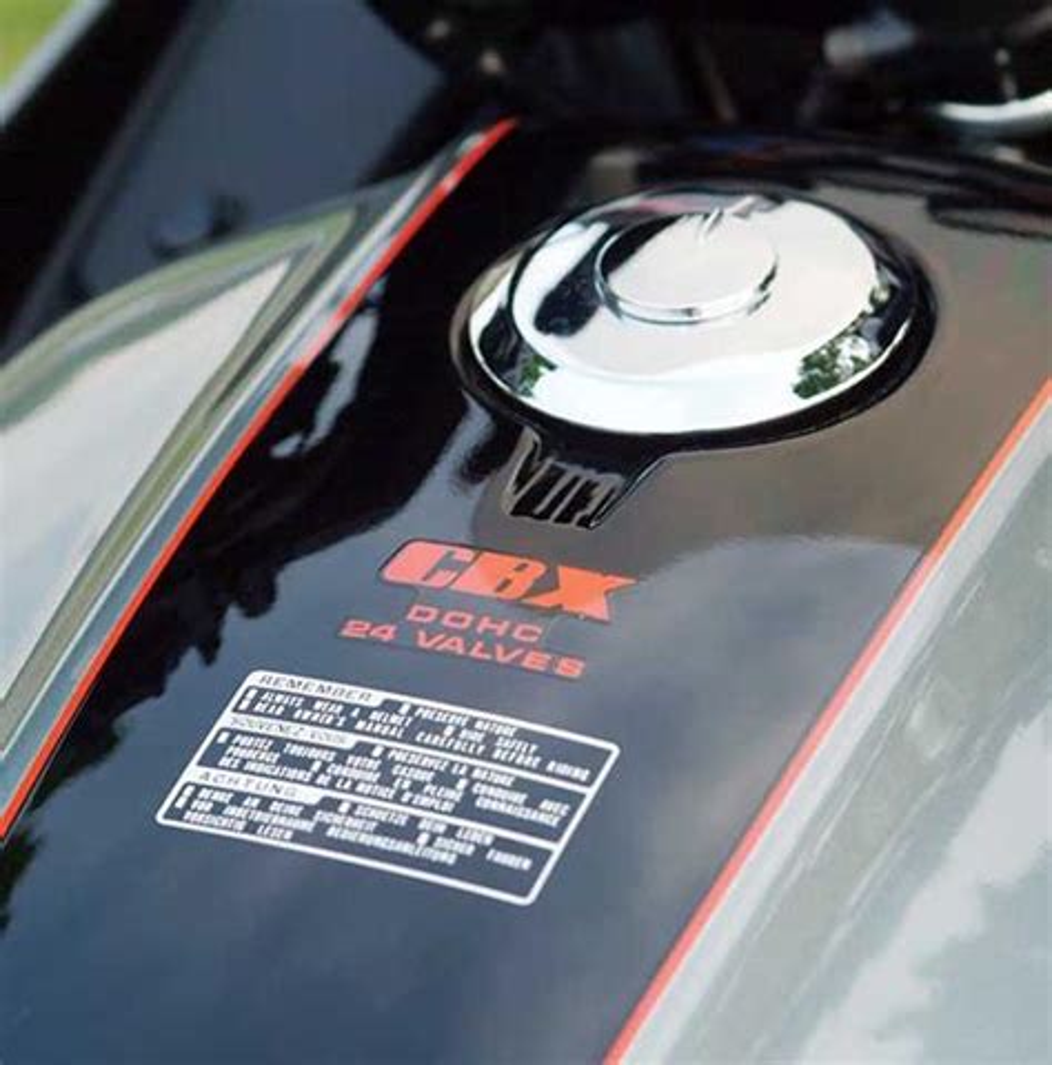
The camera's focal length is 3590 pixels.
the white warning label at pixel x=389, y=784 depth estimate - 72.9 centimetres
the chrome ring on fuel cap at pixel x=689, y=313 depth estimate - 80.1 centimetres
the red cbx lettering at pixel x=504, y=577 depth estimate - 76.4 centimetres
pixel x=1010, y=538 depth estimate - 76.7 centimetres
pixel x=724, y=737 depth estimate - 72.9 centimetres
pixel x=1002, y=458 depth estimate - 77.6 centimetres
